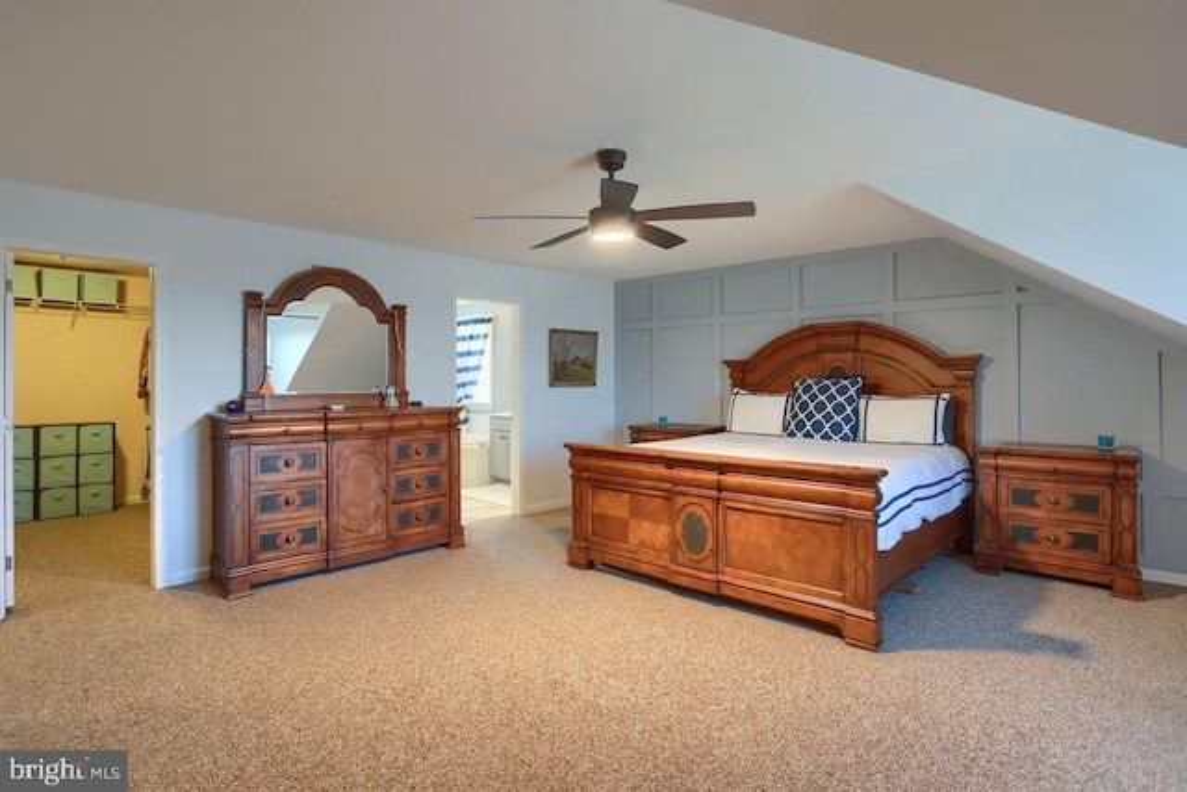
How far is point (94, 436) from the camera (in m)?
5.992
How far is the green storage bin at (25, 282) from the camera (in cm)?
570.3
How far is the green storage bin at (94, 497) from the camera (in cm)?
596.5
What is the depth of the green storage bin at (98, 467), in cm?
598.0
